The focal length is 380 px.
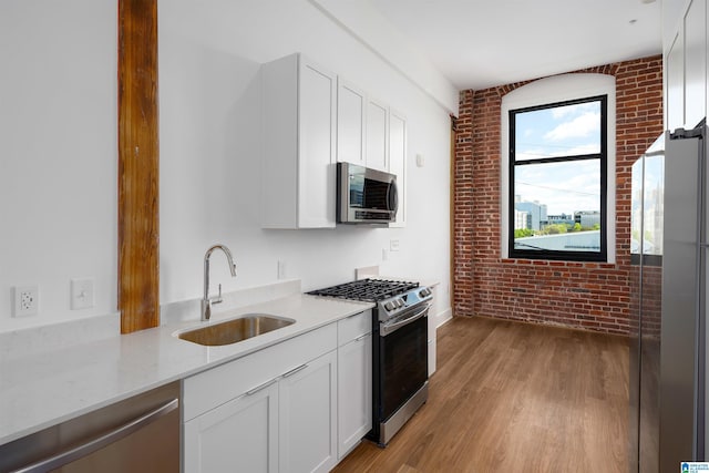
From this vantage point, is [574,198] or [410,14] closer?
[410,14]

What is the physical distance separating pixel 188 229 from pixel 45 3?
110 cm

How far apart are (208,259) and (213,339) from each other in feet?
1.39

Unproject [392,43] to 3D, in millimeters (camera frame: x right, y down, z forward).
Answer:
(393, -1981, 3902)

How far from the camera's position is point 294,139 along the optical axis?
230 centimetres

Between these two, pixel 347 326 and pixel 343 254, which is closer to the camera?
pixel 347 326

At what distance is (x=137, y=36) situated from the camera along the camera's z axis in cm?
178

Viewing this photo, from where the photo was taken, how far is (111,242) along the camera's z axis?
1.72 meters

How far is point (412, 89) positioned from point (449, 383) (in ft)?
10.5

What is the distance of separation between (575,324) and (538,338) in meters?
0.77

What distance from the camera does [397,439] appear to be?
2.45m

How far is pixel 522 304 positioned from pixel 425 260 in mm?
1663

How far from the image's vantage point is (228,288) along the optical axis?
227cm

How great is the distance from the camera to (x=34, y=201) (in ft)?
4.84

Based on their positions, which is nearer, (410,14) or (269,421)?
(269,421)

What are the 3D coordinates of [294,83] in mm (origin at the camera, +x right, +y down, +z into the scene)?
(-367, -929, 2307)

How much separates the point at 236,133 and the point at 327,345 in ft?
4.47

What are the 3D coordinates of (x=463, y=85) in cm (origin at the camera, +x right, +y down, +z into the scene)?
(158, -218, 549)

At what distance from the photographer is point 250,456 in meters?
1.57

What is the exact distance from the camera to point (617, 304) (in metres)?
4.73

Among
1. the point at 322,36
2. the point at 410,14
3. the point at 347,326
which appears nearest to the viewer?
the point at 347,326

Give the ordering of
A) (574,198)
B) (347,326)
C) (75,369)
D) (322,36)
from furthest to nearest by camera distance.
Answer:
(574,198), (322,36), (347,326), (75,369)

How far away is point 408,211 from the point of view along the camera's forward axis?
4.39m
